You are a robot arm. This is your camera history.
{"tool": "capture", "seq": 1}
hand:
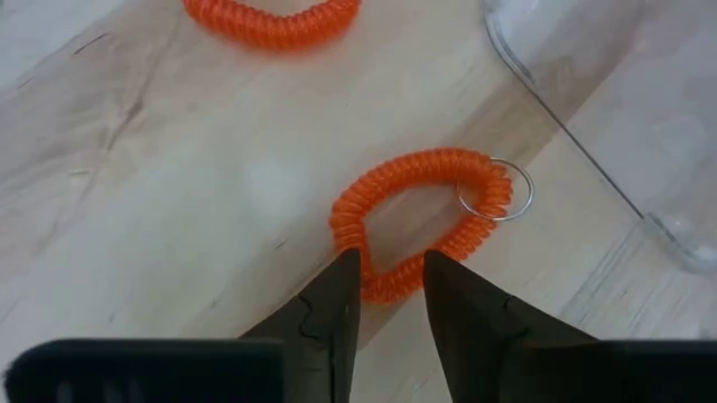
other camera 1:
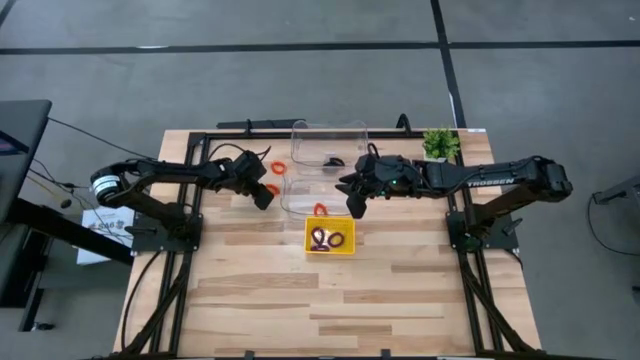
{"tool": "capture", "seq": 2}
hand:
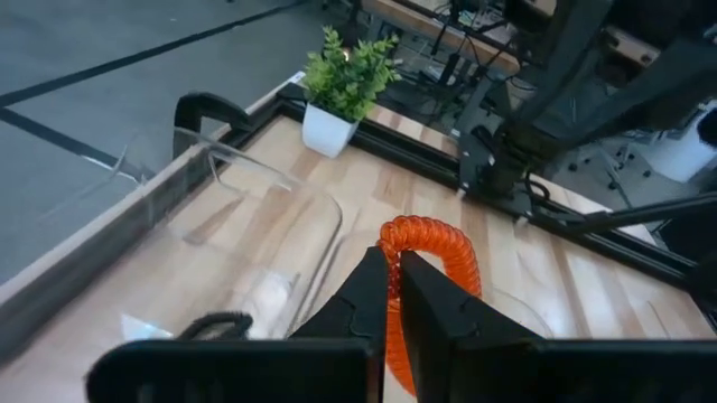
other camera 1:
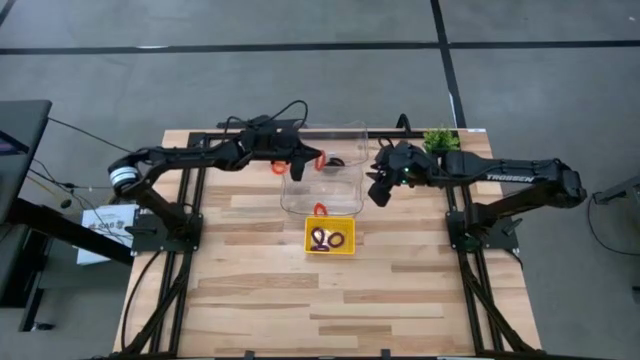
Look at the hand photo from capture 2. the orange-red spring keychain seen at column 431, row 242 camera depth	12 centimetres
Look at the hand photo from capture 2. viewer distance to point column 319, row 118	49 centimetres
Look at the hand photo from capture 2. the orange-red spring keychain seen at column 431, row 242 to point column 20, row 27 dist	300 centimetres
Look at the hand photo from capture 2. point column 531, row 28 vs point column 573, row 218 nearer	point column 531, row 28
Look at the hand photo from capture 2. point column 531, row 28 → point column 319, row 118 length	31 centimetres
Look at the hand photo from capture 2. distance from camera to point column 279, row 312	32 centimetres
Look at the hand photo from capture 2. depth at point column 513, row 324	6 centimetres
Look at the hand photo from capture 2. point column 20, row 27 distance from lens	209 centimetres
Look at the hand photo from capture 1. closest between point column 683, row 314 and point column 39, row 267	point column 39, row 267
